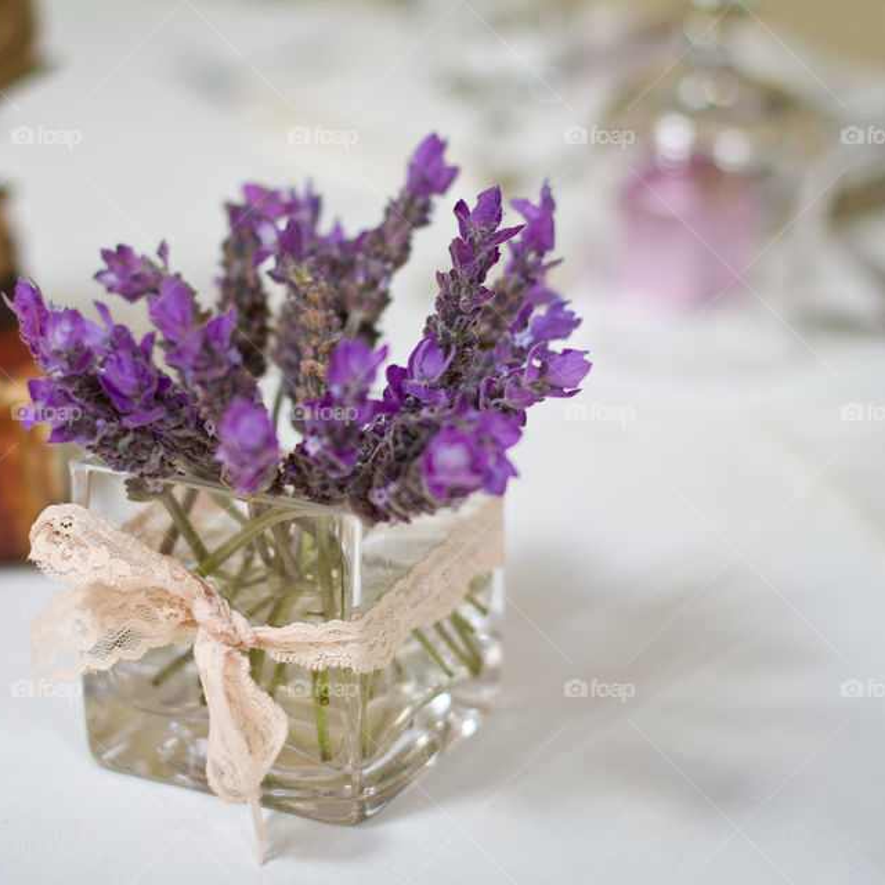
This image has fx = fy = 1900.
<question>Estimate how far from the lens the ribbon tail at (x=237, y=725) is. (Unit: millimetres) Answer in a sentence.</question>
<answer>I'd estimate 402mm.</answer>
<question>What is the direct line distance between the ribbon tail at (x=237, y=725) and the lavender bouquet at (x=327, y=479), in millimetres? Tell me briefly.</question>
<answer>Roughly 58mm.</answer>
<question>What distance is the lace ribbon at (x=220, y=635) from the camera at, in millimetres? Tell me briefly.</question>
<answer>Approximately 400mm.</answer>
